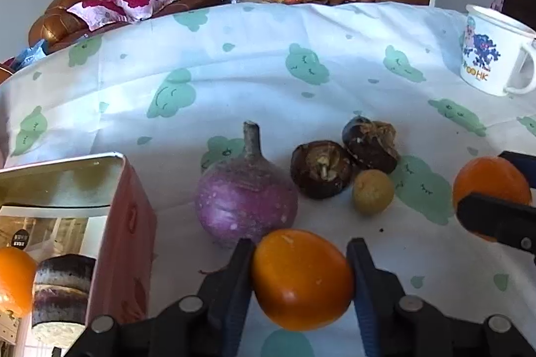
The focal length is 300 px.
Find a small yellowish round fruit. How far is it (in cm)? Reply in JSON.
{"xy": [373, 192], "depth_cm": 16.7}
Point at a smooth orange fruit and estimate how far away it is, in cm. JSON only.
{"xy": [302, 280], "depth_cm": 9.1}
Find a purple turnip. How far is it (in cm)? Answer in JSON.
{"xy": [246, 207], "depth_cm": 13.1}
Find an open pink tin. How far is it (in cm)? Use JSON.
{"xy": [127, 222], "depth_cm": 12.5}
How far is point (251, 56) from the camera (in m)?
0.307
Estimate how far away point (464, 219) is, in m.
0.123
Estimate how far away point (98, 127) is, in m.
0.238
